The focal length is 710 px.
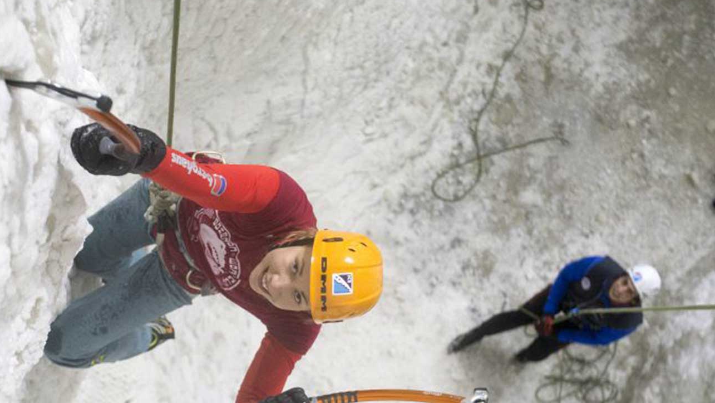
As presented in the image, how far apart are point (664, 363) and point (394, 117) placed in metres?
1.93

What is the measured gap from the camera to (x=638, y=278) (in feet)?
11.5

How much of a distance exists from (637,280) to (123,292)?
2443mm

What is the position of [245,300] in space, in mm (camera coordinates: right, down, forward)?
(-337, 295, 2109)

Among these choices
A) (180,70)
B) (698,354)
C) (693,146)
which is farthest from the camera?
(693,146)

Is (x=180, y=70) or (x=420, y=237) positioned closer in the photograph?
(x=180, y=70)

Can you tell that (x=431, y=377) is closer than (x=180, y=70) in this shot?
No

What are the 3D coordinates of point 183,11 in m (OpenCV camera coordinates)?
(-0.70, -0.76, 2.85)

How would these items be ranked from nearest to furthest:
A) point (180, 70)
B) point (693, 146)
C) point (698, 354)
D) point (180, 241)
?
1. point (180, 241)
2. point (180, 70)
3. point (698, 354)
4. point (693, 146)

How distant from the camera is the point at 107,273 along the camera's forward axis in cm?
249

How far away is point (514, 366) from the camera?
3947mm

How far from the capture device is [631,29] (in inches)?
172

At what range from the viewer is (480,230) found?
164 inches

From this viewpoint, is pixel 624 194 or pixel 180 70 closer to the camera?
pixel 180 70

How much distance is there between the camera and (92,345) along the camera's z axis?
2.19 meters

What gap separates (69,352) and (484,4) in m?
3.05

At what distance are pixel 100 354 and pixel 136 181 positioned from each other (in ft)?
2.27

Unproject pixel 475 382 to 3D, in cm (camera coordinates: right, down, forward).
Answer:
(64, 99, 391)

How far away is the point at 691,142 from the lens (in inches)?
165

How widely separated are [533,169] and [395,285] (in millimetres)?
1067

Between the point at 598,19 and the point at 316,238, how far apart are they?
3.14 metres

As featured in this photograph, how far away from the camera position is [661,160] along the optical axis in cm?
420

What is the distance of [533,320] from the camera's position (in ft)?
12.0
